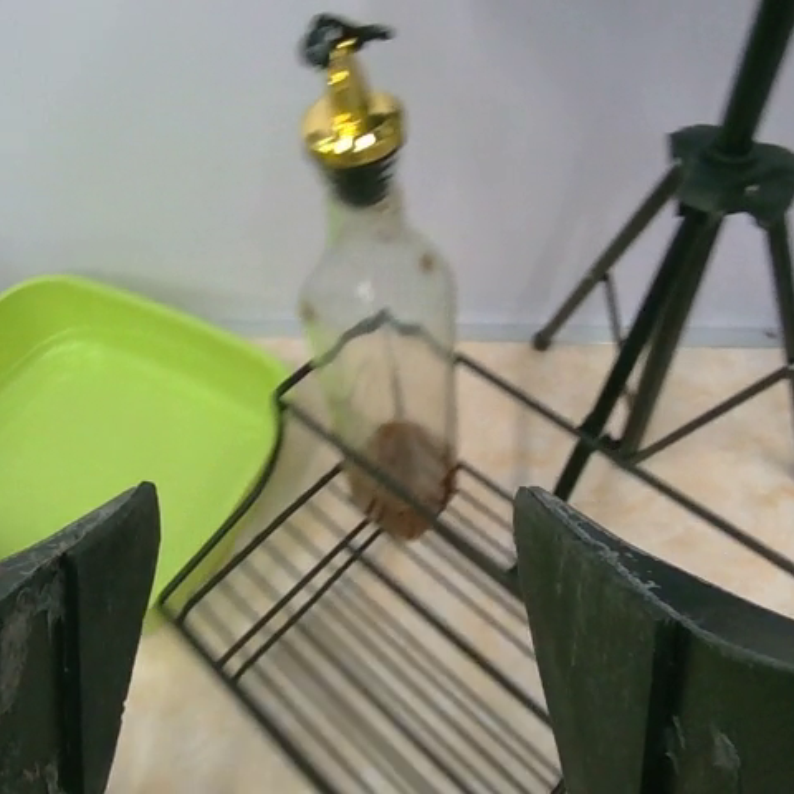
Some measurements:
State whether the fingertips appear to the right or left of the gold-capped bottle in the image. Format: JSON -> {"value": "left"}
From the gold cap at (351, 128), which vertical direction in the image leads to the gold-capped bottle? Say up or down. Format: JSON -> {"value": "down"}
